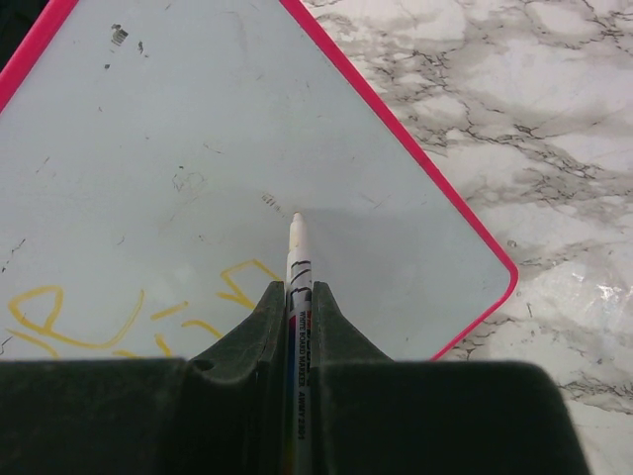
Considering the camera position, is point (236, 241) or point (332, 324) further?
point (236, 241)

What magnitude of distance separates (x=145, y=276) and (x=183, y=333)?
0.143ft

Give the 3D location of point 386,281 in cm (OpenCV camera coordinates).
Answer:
(4.1, 2.6, 23.8)

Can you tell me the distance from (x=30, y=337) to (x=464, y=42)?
37.3 cm

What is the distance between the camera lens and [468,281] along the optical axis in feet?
0.86

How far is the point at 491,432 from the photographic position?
31 mm

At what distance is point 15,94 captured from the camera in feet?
0.45

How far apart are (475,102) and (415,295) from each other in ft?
0.59

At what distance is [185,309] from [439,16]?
32.4 cm

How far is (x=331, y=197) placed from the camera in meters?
0.20

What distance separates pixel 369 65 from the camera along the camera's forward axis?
360 millimetres

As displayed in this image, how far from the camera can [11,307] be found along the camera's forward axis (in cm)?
17.6

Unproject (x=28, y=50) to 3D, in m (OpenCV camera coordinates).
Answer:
(-0.100, -0.065, 0.132)

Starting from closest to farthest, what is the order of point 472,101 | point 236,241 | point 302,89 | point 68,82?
point 68,82
point 302,89
point 236,241
point 472,101

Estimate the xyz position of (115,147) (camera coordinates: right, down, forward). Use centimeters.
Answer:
(-8.2, -3.7, 15.6)

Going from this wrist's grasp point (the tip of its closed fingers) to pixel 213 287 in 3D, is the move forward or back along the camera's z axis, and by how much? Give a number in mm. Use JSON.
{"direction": "forward", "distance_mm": 54}

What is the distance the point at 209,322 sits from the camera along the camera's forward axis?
21.4 centimetres

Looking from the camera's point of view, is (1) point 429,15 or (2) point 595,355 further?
(1) point 429,15

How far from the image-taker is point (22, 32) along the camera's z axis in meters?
0.40

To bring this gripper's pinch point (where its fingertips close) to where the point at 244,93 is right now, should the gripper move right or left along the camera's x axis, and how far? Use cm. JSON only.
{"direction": "left", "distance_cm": 2.5}

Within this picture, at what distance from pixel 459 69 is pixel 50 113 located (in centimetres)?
30.6

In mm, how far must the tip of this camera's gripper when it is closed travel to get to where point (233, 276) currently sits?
67

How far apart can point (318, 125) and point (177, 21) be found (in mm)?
68

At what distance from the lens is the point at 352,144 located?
0.18 m

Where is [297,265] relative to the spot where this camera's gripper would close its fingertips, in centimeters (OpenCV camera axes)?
(-0.2, -1.0, 0.1)

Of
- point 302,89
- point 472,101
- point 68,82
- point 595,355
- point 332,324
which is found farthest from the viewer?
point 472,101

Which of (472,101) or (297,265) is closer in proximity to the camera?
(297,265)
